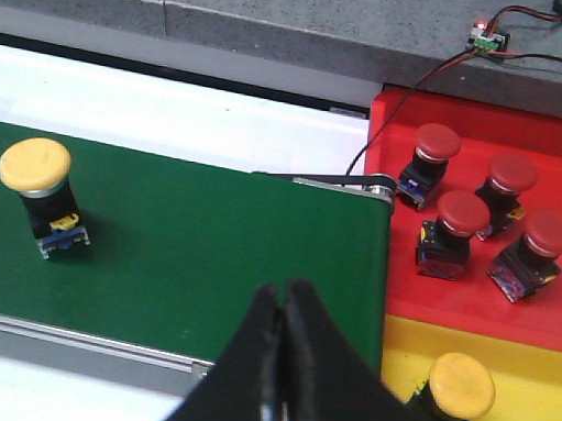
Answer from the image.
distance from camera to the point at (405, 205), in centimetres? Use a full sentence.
Measured from the camera, the point at (405, 205) is 49.3 cm away.

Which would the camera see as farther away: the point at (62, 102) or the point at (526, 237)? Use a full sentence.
Between the point at (62, 102) and the point at (526, 237), the one lying at greater depth is the point at (62, 102).

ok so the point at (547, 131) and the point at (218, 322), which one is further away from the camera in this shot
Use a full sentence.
In this photo, of the point at (547, 131) and the point at (218, 322), the more distant one is the point at (547, 131).

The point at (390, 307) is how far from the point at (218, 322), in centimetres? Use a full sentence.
In the real scene, the point at (218, 322) and the point at (390, 307) are separated by 13.3 cm, point to point.

